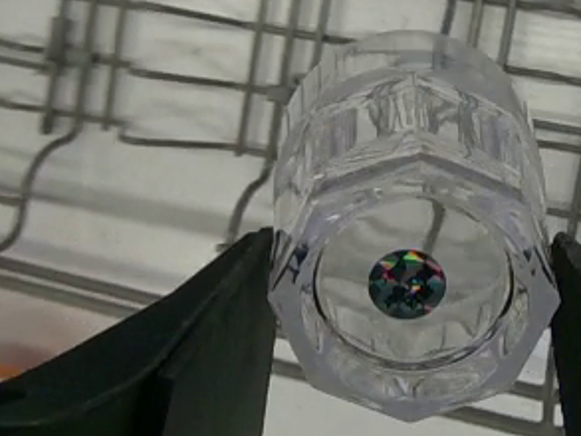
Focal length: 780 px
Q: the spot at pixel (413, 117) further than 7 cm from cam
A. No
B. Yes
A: B.
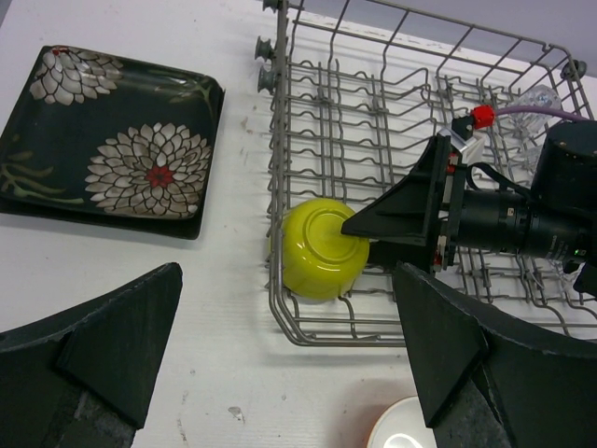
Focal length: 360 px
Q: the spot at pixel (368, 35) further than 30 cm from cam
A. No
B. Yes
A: B.
